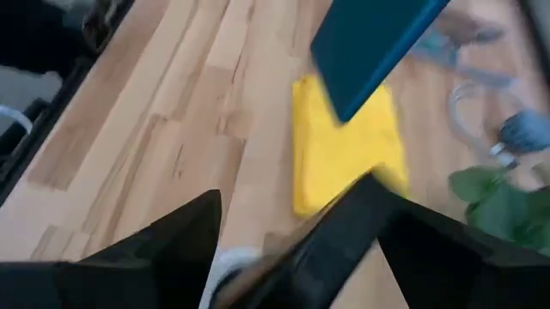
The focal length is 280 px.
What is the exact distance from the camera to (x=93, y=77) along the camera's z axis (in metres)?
0.38

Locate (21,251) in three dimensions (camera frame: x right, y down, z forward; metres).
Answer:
(-0.254, 0.096, 0.281)

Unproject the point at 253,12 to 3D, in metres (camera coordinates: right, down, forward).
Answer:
(-0.036, -0.249, 0.484)

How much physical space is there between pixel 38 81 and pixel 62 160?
0.13m

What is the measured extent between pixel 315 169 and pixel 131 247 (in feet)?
1.01

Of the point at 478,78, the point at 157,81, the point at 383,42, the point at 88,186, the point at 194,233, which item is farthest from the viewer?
the point at 478,78

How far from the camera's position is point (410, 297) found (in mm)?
83

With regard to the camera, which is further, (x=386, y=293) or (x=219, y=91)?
(x=219, y=91)

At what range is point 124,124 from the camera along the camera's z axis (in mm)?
358

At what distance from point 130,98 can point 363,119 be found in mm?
328

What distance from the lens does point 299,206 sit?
1.127 feet

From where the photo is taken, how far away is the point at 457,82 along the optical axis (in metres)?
0.49

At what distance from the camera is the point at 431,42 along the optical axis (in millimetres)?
517

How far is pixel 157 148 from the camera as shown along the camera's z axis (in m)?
0.35

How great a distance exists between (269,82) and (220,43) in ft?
0.34

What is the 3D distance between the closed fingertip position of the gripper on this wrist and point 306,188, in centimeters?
23.5

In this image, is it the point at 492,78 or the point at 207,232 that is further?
the point at 492,78

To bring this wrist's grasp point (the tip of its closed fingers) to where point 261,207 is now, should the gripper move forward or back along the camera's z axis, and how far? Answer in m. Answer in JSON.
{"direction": "forward", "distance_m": 0.231}

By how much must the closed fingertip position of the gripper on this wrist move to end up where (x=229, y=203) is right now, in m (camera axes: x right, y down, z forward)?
(-0.064, 0.039, 0.227)

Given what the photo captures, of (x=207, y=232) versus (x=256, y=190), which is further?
(x=256, y=190)

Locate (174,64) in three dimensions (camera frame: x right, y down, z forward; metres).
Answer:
(-0.145, -0.134, 0.410)

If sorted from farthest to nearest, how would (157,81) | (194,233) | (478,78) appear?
(478,78)
(157,81)
(194,233)

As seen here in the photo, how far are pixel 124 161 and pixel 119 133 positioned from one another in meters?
0.04

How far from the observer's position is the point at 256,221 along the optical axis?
1.091ft

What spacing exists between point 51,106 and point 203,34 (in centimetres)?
23.2

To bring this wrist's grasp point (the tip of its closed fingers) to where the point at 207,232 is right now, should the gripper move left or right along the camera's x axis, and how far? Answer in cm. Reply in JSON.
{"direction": "left", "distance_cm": 3.1}

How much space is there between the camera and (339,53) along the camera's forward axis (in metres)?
0.24
